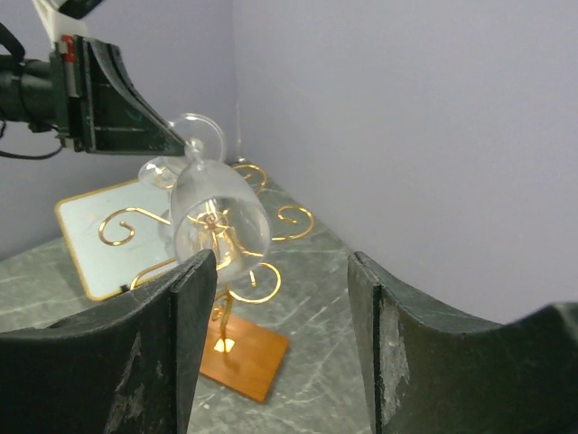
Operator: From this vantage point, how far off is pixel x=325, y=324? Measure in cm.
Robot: 71.4 cm
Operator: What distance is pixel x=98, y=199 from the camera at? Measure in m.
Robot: 0.717 m
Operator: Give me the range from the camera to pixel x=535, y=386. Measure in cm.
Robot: 4.3 cm
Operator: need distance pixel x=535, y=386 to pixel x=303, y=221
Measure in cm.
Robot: 86.2 cm
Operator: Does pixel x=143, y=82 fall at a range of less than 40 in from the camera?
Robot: yes
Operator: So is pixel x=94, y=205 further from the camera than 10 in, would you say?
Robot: yes
